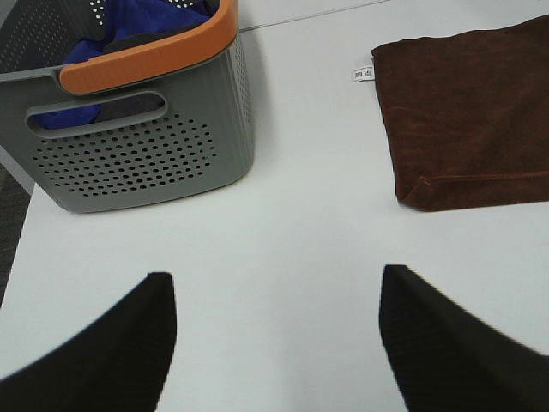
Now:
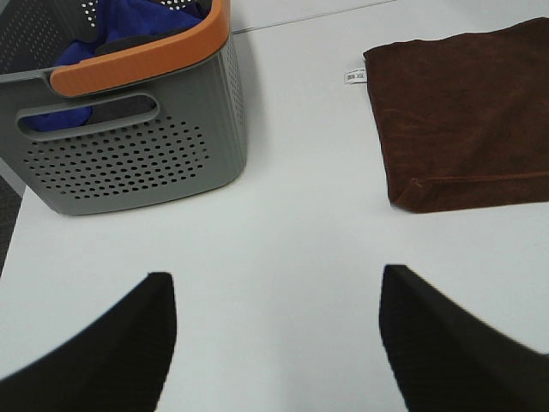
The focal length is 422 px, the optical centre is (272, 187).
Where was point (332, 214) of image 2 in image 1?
[339, 212]
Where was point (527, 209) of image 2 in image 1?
[536, 208]
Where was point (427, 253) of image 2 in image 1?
[435, 252]
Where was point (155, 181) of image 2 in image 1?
[163, 179]
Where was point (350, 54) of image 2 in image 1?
[358, 52]
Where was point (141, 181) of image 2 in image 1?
[148, 179]
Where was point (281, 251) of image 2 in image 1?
[288, 250]
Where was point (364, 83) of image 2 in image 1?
[371, 81]
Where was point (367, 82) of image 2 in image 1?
[375, 80]
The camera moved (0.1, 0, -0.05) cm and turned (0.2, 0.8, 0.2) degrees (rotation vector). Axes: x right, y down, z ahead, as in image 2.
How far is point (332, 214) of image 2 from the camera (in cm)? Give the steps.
Same point in image 1: (339, 212)
Lens distortion: small
Corrected for the turn = (339, 212) rotated by (-0.2, -0.8, -0.2) degrees = (333, 213)
Disparity in x = 333 - 332 = 1 px, too small to triangulate
Depth ~ 44.3 cm
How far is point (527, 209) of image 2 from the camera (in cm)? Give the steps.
Same point in image 1: (536, 208)
Lens distortion: small
Corrected for the turn = (536, 208) rotated by (-0.2, -0.8, -0.2) degrees = (528, 208)
Disparity in x = 528 - 527 = 1 px, too small to triangulate
Depth ~ 41.7 cm
